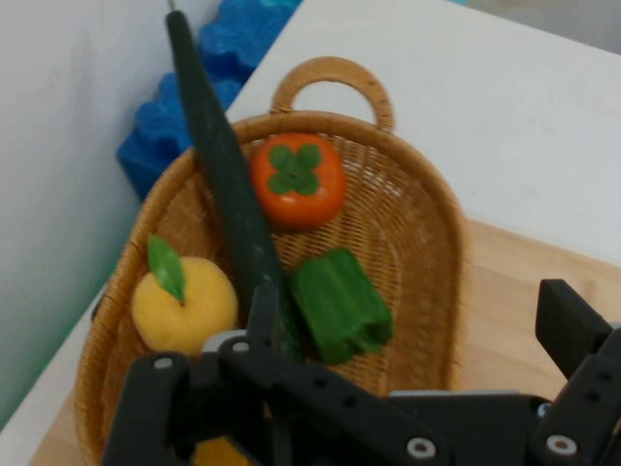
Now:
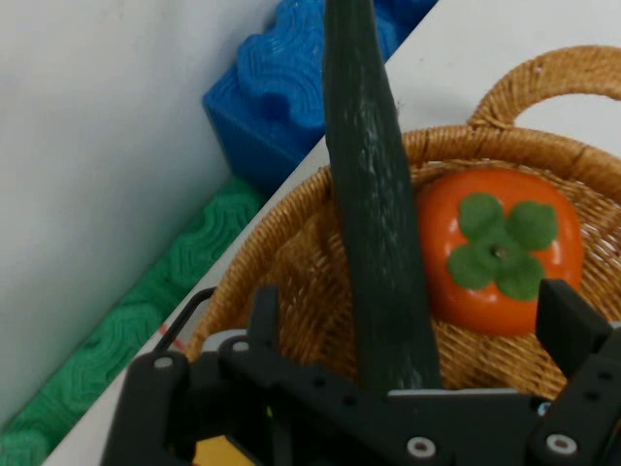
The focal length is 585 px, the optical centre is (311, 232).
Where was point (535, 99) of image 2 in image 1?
[296, 90]
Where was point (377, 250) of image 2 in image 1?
[223, 177]
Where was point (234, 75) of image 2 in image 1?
[136, 135]
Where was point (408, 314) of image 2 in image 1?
[246, 208]
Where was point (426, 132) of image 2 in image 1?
[246, 120]
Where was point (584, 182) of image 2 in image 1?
[340, 135]
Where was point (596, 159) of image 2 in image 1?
[340, 119]
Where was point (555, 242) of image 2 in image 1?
[322, 162]
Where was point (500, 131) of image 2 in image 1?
[287, 113]
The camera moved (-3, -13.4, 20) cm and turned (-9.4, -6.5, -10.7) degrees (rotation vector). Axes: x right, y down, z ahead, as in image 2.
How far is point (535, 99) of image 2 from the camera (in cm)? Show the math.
In image 1: (296, 90)
Lens distortion: small
Corrected for the turn = (296, 90) rotated by (9.4, 6.5, 10.7) degrees = (401, -12)
Parallax in x = 401 - 535 = -134 px
Pixels from centre = 401 - 311 = 90 px
Depth = (focal length · move right - pixels from centre · move ahead) / parallax = (585 · (-3) - 90 · 20) / (-134) = (-1755 - 1800) / (-134) = -3555 / (-134) = 26.5 cm
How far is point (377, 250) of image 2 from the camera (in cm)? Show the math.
In image 1: (223, 177)
Lens distortion: small
Corrected for the turn = (223, 177) rotated by (9.4, 6.5, 10.7) degrees = (309, 70)
Parallax in y = 70 - 250 = -180 px
Pixels from centre = 70 - 232 = -162 px
Depth = (focal length · move down - pixels from centre · move ahead) / parallax = (585 · (-13.4) - (-162) · 20) / (-180) = (-7839 - (-3240)) / (-180) = -4599 / (-180) = 25.6 cm
